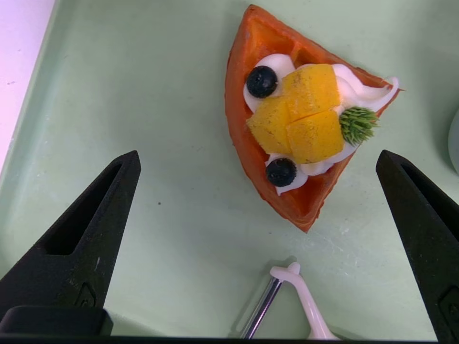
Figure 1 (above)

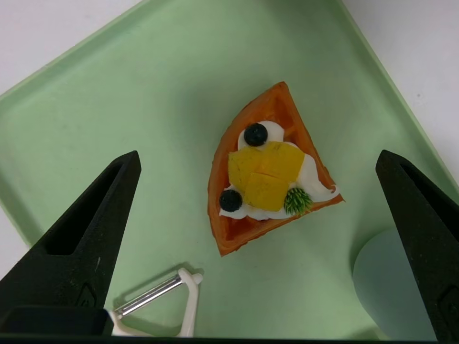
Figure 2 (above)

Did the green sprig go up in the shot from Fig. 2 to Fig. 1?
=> yes
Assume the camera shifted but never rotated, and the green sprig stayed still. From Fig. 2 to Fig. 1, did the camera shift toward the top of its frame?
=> no
